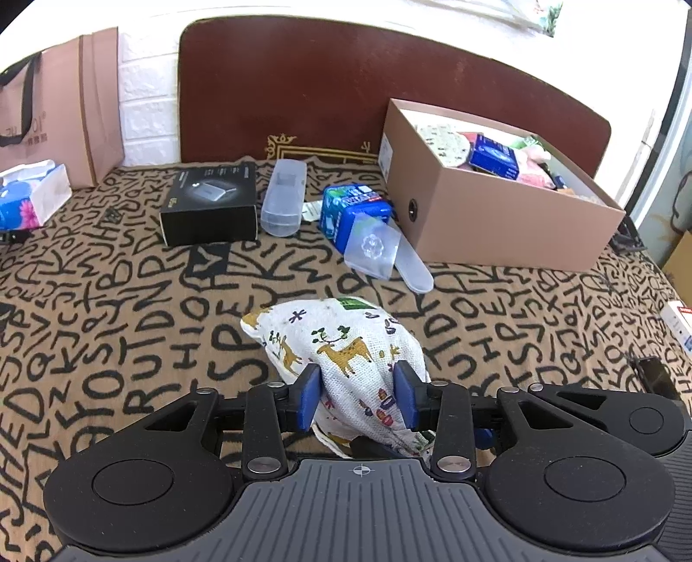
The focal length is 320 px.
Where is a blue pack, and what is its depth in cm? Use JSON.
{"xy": [342, 202], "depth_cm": 30.7}
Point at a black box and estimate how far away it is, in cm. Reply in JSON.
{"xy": [210, 202], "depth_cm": 28.9}
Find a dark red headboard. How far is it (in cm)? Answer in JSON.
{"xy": [255, 78], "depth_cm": 39.8}
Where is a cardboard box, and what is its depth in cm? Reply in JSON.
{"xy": [457, 215], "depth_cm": 30.9}
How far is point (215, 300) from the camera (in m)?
0.258
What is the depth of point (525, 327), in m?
0.303
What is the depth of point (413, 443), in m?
0.129
